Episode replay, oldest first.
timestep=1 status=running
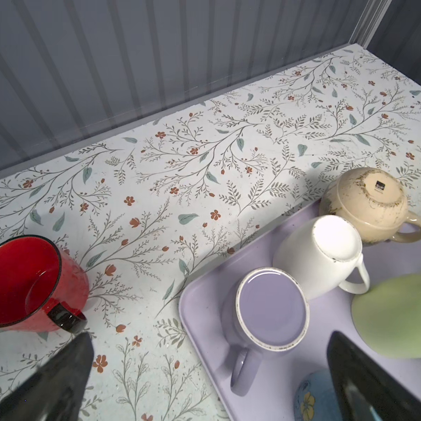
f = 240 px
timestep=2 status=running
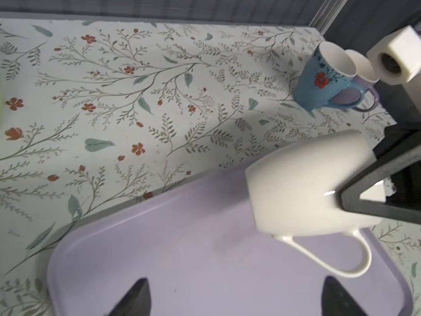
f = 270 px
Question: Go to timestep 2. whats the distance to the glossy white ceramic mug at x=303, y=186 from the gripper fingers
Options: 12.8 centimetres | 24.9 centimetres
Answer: 12.8 centimetres

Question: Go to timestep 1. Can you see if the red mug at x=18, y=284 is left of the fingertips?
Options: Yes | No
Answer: Yes

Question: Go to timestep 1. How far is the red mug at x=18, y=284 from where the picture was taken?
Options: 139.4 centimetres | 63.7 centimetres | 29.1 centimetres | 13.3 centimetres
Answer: 29.1 centimetres

